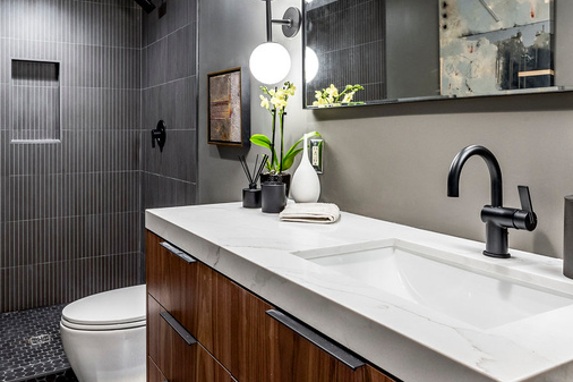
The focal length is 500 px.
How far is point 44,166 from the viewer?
319 centimetres

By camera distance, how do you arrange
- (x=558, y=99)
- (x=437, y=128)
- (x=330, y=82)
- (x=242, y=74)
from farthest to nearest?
(x=242, y=74) > (x=330, y=82) > (x=437, y=128) > (x=558, y=99)

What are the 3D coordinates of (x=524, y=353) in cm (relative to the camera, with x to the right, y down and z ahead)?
(28, 19, 68)

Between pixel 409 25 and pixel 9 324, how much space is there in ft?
9.41

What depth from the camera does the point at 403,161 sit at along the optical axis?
1.51 metres

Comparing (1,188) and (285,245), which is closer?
(285,245)

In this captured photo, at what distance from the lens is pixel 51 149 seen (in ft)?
10.5

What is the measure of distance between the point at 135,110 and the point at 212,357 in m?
2.61

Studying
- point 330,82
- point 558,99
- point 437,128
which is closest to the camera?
point 558,99

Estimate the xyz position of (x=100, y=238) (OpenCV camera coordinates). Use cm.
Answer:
(-133, 33, 345)

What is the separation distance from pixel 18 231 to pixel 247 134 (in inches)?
75.6

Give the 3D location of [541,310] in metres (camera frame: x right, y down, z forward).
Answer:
(0.46, 0.21, 1.02)

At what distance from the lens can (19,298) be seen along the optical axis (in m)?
3.20

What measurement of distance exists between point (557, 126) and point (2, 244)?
3159mm

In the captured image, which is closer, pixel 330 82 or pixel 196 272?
pixel 196 272

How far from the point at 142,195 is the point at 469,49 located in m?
2.75

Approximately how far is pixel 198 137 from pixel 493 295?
1.87 meters

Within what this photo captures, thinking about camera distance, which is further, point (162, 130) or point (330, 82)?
point (162, 130)

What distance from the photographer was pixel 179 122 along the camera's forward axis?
2.91 m

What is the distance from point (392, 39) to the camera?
4.88 feet

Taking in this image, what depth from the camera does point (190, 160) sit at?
276cm

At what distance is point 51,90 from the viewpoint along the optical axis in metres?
3.15

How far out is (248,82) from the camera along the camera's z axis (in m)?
2.22
